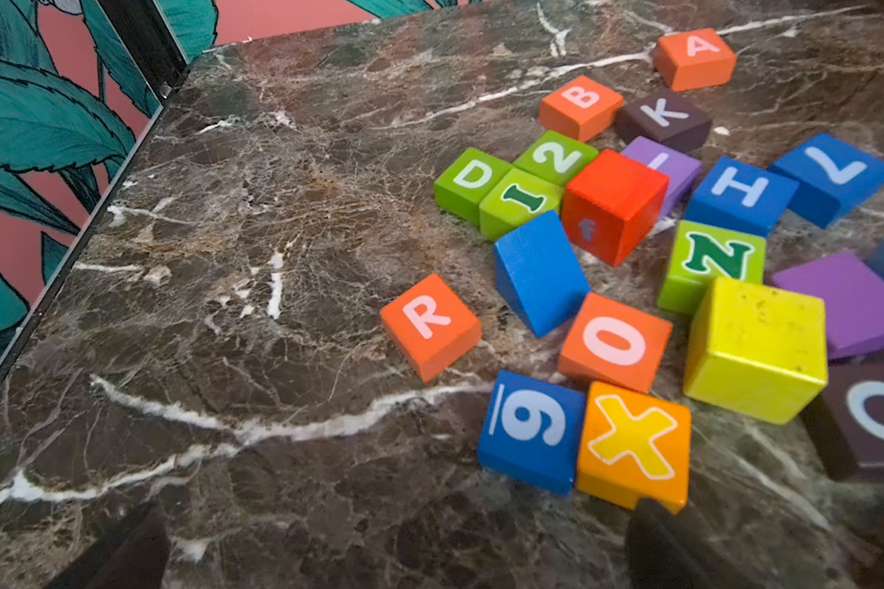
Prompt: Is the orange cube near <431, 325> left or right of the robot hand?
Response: right

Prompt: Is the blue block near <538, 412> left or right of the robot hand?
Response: right

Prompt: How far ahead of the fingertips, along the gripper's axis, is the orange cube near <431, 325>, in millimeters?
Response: 90 mm

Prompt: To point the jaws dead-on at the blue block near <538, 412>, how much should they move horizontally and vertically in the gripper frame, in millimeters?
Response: right 48 mm / down 24 mm

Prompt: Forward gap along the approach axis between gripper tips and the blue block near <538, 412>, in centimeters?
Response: 5.4 cm

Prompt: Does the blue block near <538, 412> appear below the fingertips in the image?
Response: no

